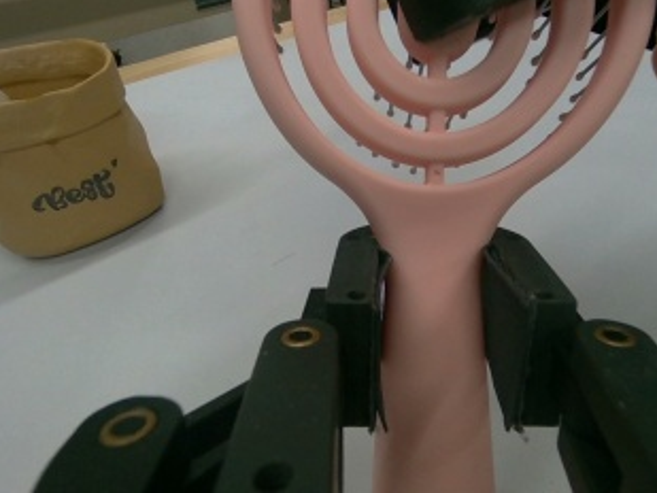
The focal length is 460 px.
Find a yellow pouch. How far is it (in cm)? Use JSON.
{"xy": [54, 160], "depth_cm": 19.6}
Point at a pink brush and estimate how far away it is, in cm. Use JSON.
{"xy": [434, 217], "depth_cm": 8.1}
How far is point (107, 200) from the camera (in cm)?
21.8
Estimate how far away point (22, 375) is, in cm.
17.9
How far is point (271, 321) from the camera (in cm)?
19.6
